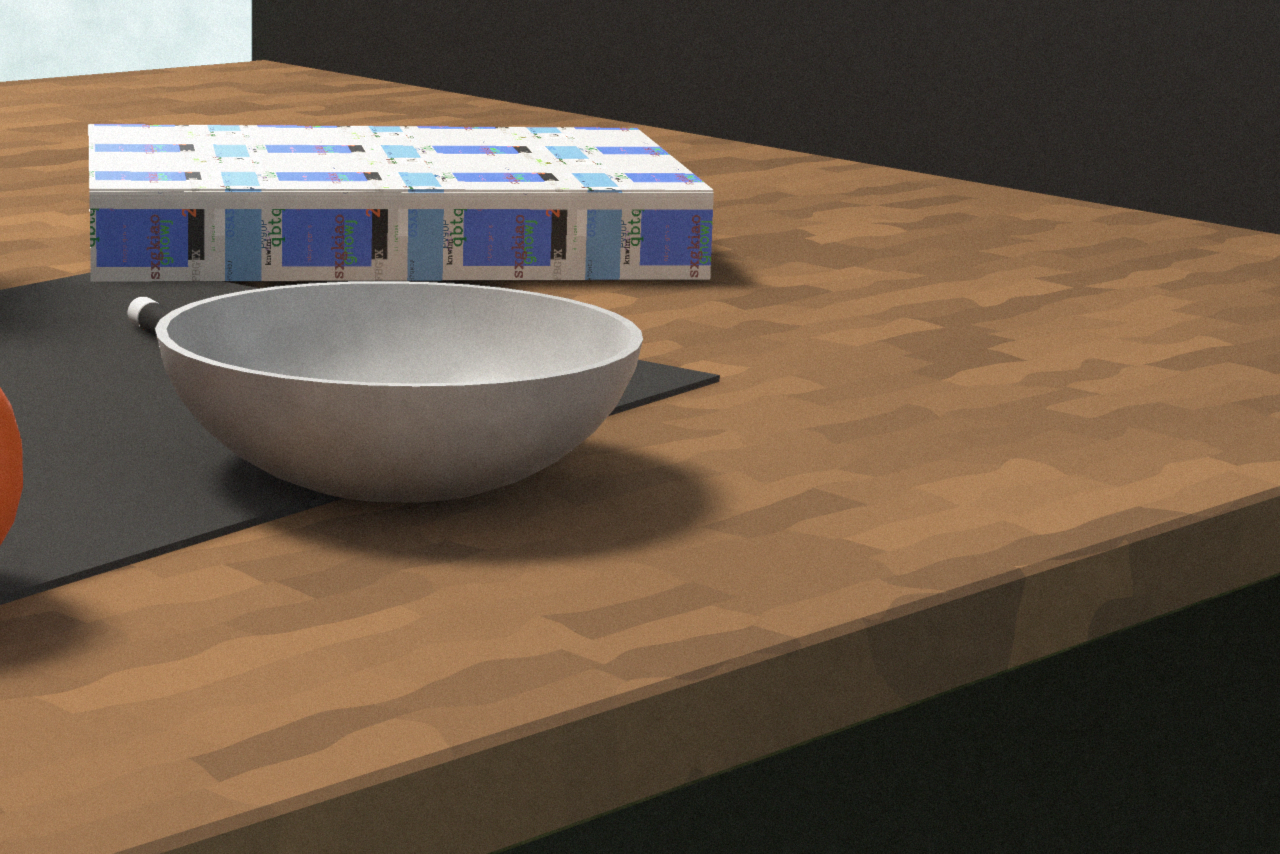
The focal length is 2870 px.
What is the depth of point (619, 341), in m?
0.81
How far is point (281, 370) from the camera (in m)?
0.83
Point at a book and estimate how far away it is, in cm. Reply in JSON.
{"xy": [391, 204], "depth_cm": 105.2}
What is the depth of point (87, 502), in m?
0.76
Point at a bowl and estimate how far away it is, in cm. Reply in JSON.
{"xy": [398, 345], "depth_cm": 84.7}
